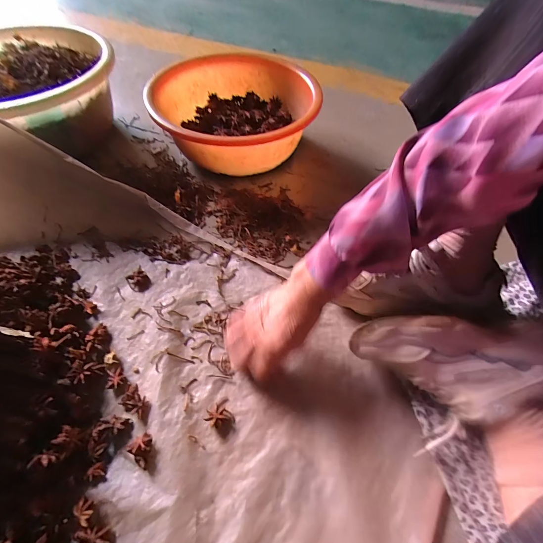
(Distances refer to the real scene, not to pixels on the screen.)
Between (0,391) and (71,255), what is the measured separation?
9.65 inches

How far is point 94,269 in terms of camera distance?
0.481 metres

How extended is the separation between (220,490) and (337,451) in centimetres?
13.5

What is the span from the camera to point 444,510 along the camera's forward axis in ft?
1.039

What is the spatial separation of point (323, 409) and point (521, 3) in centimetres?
48.3

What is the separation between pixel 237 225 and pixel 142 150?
33.4cm

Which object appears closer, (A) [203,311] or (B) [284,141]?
(A) [203,311]

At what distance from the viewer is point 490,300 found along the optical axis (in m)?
0.386

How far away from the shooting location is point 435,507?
1.034ft

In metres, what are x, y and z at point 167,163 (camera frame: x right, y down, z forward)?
(-0.227, -0.235, 0.649)

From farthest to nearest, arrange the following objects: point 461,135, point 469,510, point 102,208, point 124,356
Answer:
1. point 102,208
2. point 124,356
3. point 469,510
4. point 461,135

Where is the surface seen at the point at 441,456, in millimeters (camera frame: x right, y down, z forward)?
(192, 209, 337)

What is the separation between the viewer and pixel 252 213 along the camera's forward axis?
0.538 m

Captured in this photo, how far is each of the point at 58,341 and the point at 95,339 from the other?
0.136 ft

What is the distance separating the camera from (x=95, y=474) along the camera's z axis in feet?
1.035

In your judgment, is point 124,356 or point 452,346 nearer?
point 452,346

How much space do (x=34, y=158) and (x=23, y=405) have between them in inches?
15.24

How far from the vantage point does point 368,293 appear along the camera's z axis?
1.348ft

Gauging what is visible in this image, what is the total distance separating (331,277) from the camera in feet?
1.108

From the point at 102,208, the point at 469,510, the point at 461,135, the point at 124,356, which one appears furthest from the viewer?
the point at 102,208

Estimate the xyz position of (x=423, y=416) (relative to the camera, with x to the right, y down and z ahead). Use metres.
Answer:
(0.182, 0.173, 0.357)

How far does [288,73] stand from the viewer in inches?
26.53
